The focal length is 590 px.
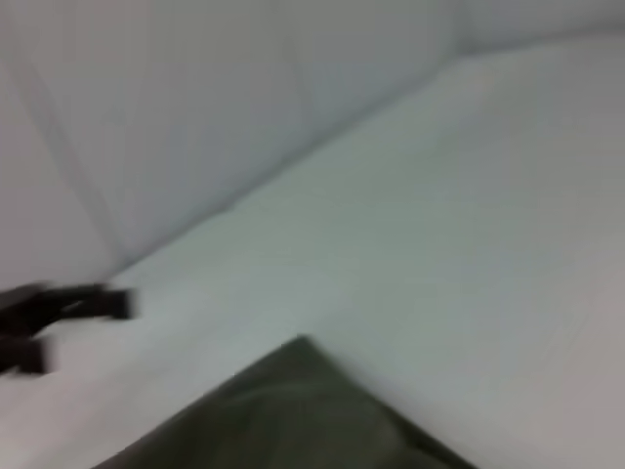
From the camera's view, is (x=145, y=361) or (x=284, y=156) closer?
(x=145, y=361)

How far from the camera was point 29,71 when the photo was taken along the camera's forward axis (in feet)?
2.502

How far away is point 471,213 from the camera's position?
0.549 m

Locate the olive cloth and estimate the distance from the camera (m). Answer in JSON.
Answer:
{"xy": [294, 411], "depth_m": 0.399}

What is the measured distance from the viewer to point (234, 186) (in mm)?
948

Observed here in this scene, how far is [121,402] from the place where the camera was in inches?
20.41

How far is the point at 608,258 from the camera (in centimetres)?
40.9

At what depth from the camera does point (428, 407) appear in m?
0.352

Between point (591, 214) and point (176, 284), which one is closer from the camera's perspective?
point (591, 214)

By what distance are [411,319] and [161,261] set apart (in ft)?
1.523

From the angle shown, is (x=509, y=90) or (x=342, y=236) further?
(x=509, y=90)

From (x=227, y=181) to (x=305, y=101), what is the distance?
0.658ft

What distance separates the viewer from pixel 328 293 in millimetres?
523

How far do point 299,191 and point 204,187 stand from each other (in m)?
0.176

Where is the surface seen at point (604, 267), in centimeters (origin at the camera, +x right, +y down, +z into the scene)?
(19.2, 2.1, 40.2)

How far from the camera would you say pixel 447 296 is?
44.5 cm

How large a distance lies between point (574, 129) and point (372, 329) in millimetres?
348

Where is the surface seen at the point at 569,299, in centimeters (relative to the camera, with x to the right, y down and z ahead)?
(16.3, 4.1, 38.7)
